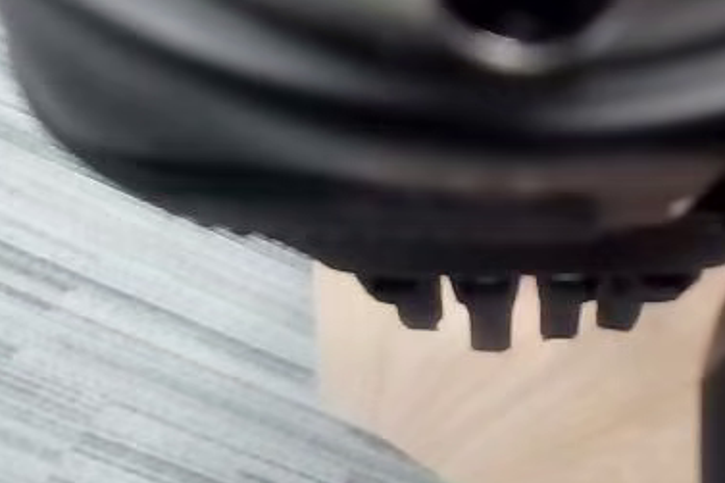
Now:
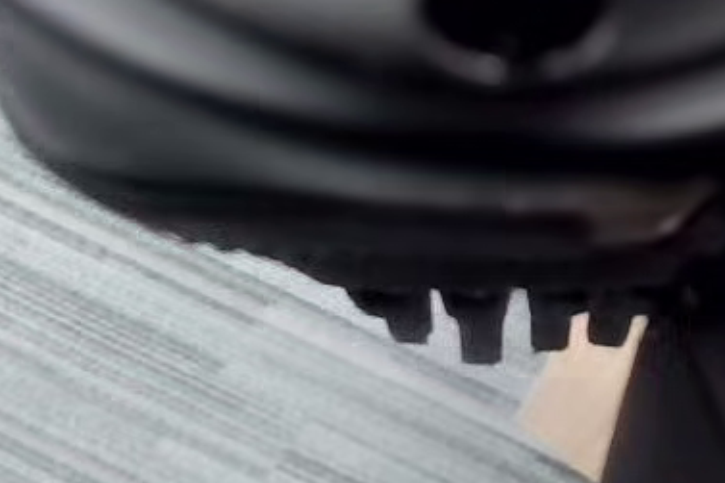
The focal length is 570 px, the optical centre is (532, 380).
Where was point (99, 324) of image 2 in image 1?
out of view
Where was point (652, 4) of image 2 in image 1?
on the gripper
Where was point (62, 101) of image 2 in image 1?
on the gripper
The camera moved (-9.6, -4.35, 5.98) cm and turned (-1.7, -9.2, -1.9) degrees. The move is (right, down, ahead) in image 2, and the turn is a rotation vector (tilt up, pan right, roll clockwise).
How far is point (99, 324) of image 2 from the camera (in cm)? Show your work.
Match in image 1: out of view, so can't triangulate
Depth by eye ≈ 50.5 cm
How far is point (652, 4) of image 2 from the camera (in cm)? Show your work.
Match in image 1: it moves with the camera, so can't triangulate
Depth by eye ≈ 4.1 cm
